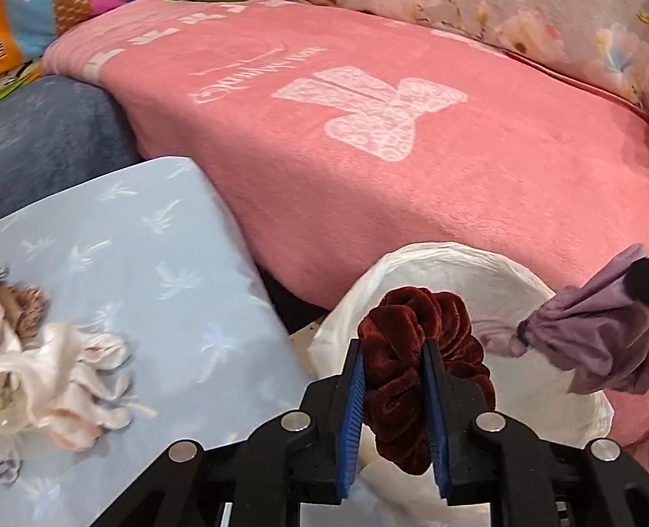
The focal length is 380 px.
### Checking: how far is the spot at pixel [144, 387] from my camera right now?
0.261 m

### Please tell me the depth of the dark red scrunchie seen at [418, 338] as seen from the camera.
0.117 m

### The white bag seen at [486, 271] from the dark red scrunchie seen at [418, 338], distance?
0.270 m

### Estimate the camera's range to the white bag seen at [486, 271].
0.353 m

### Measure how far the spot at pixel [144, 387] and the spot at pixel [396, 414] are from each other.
0.229 m

